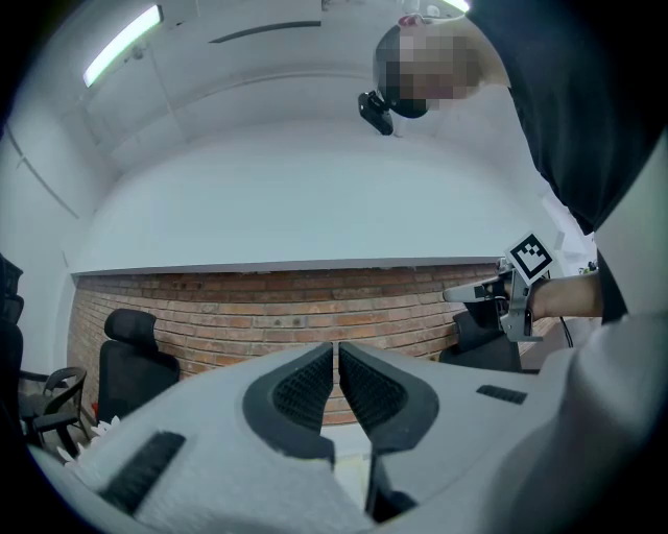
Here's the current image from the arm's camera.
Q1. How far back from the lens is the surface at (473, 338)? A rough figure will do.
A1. roughly 21 inches

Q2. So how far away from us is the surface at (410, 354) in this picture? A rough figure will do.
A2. roughly 24 inches

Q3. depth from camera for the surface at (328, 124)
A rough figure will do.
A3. roughly 51 inches

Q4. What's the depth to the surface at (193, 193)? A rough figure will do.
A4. roughly 31 inches

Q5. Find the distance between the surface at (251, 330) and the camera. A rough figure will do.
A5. roughly 25 inches

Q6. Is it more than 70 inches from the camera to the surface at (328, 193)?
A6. no

